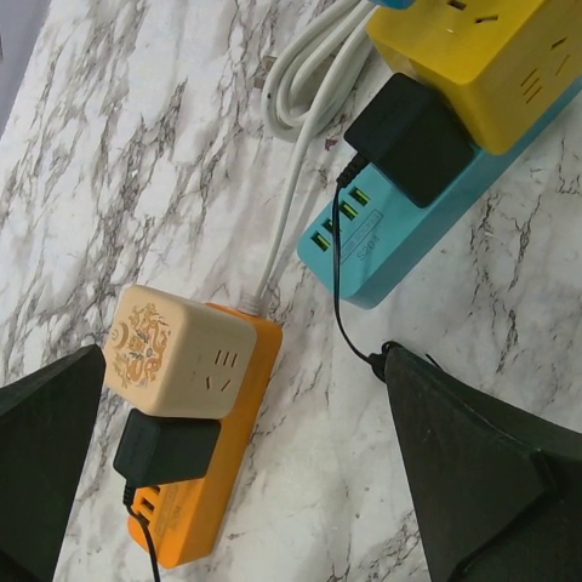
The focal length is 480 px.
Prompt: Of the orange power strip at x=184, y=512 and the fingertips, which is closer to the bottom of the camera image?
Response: the orange power strip at x=184, y=512

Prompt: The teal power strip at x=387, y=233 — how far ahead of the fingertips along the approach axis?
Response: 9.5 centimetres

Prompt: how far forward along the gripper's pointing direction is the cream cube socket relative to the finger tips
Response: 4.3 centimetres

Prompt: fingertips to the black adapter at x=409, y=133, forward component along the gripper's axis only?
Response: 9.0 centimetres

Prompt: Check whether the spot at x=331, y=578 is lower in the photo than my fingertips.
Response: yes

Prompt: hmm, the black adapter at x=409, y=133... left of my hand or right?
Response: right

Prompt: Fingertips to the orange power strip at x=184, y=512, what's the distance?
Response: 17.6 centimetres

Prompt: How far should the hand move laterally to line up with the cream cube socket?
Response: 3.5 centimetres left

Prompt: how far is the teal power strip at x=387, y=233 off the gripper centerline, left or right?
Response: 6.7 centimetres right

